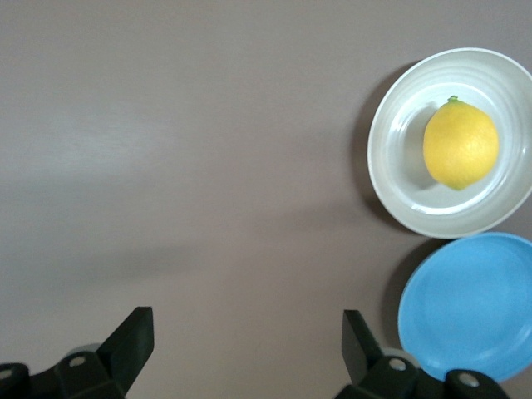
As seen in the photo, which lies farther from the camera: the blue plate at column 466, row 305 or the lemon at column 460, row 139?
The blue plate.
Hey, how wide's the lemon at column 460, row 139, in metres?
0.070 metres.
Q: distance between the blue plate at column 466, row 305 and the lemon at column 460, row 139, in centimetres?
21.9 centimetres.
